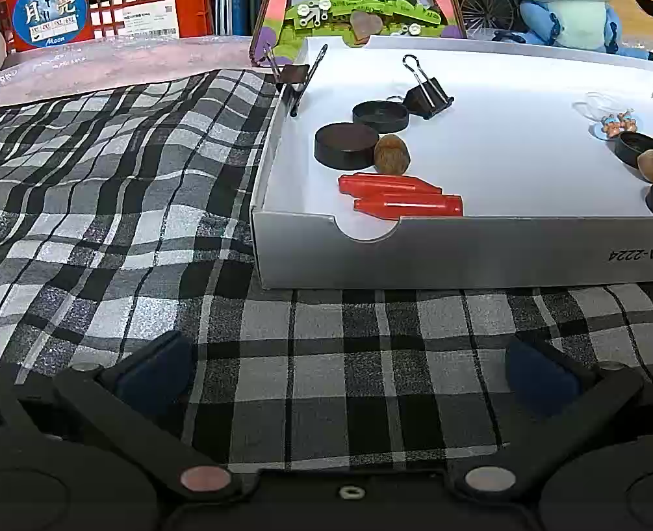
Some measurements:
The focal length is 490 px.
- Need the farther of the black disc at column 346, row 145 and the black binder clip at column 426, row 98 from the camera. Reply in plain English.
- The more distant is the black binder clip.
- What's the distance from my viewpoint to the surface at column 115, row 11? Reply in plain English.
- The camera is 16.5 inches from the surface at column 115, row 11.
- I want to know how far the checked cloth at column 62, row 215 is from the camera. Reply in plain English.
- Approximately 8.3 inches.
- Compute the norm of the vector from the checked cloth at column 62, row 215 to the surface at column 412, row 314. Reply in plain English.
- approx 6.7 inches
- How far would I have to move to get from the white box at column 550, row 254 to the brown nut at column 392, row 155 in a straight line? Reply in plain English.
- approx 3.7 inches
